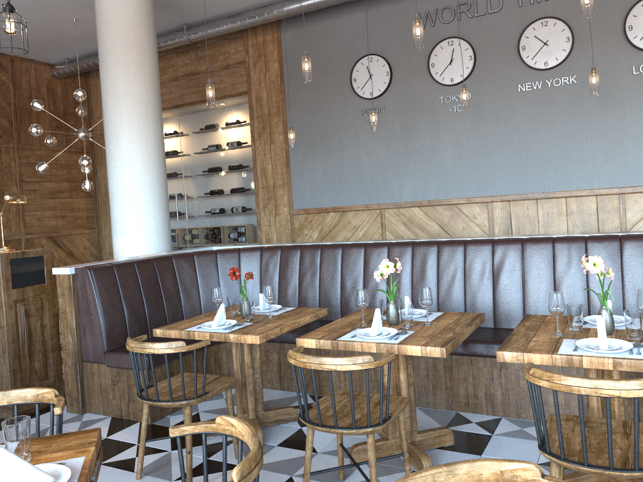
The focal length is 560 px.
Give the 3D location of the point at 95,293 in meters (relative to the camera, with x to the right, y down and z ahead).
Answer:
(-1.72, 0.58, 4.24)

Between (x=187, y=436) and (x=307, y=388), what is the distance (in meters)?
1.55

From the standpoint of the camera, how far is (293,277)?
5.02m

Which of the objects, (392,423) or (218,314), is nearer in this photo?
(392,423)

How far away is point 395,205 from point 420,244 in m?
2.35

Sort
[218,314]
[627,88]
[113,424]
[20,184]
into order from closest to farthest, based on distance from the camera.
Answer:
[218,314], [113,424], [627,88], [20,184]

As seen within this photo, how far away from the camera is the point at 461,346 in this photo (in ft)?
12.5

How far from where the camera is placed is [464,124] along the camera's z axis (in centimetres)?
645

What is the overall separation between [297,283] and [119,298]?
4.93ft

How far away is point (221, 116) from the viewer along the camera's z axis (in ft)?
26.9

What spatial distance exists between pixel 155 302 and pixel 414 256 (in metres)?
2.20

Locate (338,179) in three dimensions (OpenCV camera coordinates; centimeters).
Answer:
(22, -50, 728)

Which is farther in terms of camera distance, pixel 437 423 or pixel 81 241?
pixel 81 241

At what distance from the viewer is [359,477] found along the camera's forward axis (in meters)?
3.03

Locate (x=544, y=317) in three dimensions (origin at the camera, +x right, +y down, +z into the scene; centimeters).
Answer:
(128, 58, 319)

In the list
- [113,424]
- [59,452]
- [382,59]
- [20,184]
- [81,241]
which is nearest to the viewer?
[59,452]

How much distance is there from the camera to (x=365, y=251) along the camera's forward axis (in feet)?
15.5

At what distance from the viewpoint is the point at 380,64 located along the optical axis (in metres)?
6.89

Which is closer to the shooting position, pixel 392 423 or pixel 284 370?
pixel 392 423

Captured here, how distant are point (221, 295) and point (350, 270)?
1316 mm

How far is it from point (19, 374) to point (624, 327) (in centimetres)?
429

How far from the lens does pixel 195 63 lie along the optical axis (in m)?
8.33

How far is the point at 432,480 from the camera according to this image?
4.50 ft
